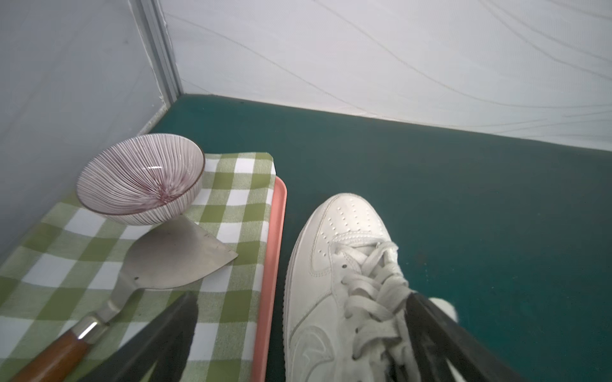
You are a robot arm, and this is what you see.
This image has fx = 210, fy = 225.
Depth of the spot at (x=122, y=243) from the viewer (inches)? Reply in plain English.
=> Its depth is about 8.8 inches.
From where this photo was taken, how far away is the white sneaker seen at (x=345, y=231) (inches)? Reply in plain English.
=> That's 7.5 inches.
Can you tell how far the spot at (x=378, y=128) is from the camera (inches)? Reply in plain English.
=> It's roughly 16.4 inches from the lens.
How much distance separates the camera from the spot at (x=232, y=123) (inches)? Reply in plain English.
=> The depth is 14.7 inches.
